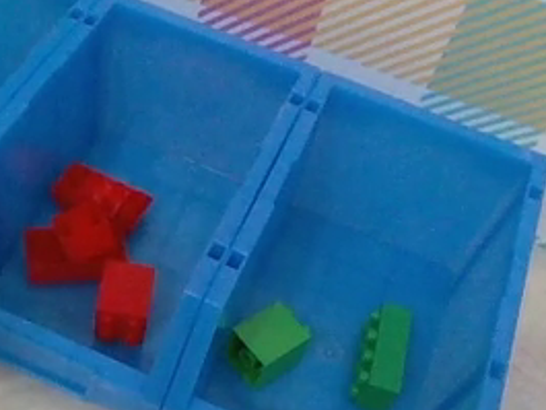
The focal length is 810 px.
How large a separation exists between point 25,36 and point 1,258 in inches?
6.63

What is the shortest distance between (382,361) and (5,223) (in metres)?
0.245

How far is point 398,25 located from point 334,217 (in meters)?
0.137

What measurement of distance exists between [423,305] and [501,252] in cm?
9.3

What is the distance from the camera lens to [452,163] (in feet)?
1.767

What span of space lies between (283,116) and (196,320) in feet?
0.502

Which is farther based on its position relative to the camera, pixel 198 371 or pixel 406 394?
pixel 406 394

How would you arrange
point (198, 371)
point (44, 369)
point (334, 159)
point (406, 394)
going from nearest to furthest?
point (198, 371) < point (44, 369) < point (406, 394) < point (334, 159)

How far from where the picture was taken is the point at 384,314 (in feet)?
1.694

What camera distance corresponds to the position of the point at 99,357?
1.399 ft

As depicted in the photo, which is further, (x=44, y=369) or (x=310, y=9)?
(x=310, y=9)

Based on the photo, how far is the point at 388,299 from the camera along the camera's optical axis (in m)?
0.566

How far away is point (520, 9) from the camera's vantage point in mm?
550

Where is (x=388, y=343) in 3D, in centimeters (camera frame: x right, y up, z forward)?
(7.0, -8.5, 50.2)

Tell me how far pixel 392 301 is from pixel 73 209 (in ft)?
0.738

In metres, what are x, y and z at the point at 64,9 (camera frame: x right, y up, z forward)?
(-0.141, 0.132, 0.551)

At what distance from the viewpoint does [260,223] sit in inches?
17.27

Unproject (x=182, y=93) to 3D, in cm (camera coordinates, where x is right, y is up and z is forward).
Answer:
(-6.3, 7.6, 56.6)

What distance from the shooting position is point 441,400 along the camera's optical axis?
1.500 ft

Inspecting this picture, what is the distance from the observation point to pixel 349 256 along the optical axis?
1.913 ft

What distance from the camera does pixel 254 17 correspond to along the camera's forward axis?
1.998 ft

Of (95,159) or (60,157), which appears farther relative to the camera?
(95,159)

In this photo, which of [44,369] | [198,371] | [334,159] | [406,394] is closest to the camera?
[198,371]
